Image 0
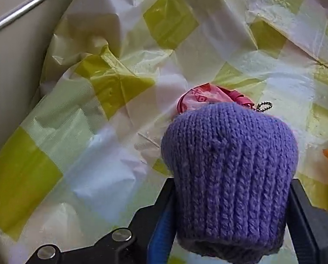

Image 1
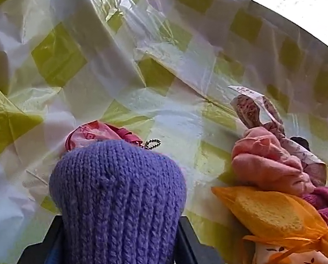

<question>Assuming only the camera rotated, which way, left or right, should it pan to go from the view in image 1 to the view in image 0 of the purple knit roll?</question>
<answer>Left.</answer>
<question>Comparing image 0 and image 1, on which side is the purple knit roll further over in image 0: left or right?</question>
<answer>Right.</answer>
